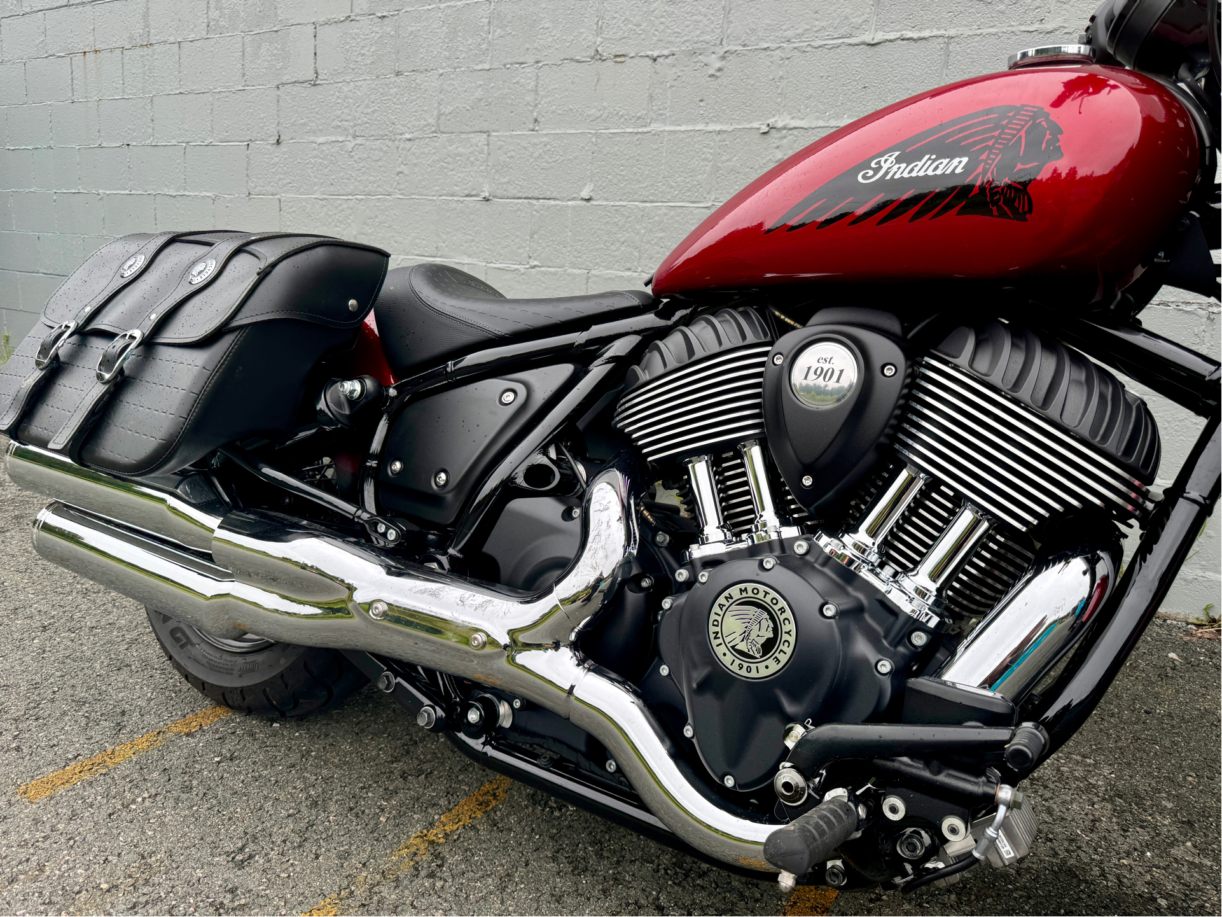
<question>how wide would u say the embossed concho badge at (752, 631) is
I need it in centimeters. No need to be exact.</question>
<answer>~9 centimeters.</answer>
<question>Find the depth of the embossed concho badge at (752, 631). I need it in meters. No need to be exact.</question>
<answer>~1.33 meters.</answer>
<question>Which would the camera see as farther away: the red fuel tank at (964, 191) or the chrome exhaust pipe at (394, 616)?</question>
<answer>The chrome exhaust pipe.</answer>
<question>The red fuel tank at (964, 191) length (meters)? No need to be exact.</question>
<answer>~0.56 meters.</answer>
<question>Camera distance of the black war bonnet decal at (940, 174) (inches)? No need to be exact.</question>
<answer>~50 inches.</answer>
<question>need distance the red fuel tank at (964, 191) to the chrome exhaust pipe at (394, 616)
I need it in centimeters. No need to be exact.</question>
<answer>~82 centimeters.</answer>
